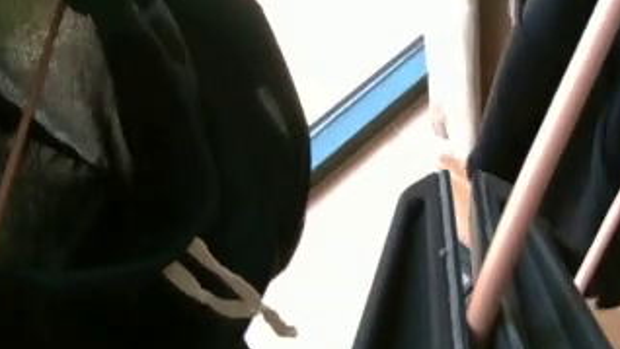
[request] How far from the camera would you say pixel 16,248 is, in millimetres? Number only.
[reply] 354
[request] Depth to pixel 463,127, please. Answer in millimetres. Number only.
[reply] 1306
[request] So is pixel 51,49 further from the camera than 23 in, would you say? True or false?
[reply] False.
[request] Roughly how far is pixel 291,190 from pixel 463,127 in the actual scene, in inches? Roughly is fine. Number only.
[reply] 31
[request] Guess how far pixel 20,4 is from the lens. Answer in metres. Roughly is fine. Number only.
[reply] 0.36
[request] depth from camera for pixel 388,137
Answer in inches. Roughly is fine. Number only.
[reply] 59
